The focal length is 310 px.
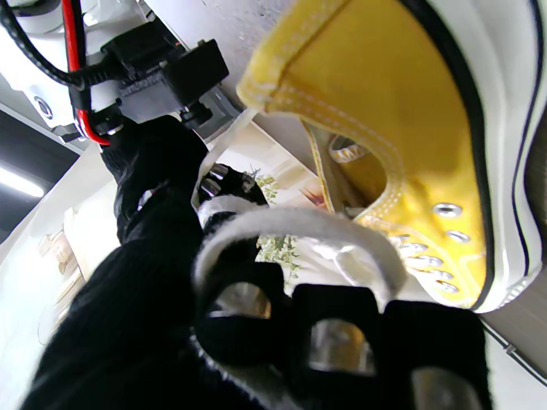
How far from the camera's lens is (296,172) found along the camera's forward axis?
2.189 ft

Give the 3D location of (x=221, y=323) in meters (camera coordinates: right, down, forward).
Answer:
(-0.015, 0.033, 0.085)

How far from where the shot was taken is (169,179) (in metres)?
0.188

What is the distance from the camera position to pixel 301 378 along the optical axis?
0.253 ft

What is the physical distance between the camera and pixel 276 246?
56.0cm

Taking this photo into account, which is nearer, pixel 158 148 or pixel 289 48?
pixel 289 48

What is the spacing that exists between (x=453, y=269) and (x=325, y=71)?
0.414ft

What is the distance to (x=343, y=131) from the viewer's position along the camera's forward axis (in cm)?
8.2

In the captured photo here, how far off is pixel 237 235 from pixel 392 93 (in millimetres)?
65

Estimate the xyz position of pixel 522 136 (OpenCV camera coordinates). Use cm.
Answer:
(7.4, -2.0, 9.6)

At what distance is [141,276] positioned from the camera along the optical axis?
88mm

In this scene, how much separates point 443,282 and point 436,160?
0.105 m

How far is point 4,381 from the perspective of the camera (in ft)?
2.164

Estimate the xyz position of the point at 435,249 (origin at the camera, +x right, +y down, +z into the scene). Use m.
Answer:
(0.072, 0.020, 0.140)

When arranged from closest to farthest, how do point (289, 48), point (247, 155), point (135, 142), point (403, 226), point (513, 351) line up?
point (289, 48) < point (403, 226) < point (135, 142) < point (513, 351) < point (247, 155)

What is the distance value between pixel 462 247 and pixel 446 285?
4.9 cm

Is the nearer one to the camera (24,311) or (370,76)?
(370,76)

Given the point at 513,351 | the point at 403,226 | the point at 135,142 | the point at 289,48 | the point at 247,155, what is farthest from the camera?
the point at 247,155

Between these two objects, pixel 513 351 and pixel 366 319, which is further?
pixel 513 351

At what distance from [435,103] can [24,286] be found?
1030 millimetres

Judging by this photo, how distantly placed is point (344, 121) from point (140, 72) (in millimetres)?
97

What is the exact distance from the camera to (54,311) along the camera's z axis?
2.266ft

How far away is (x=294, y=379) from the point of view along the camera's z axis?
78mm
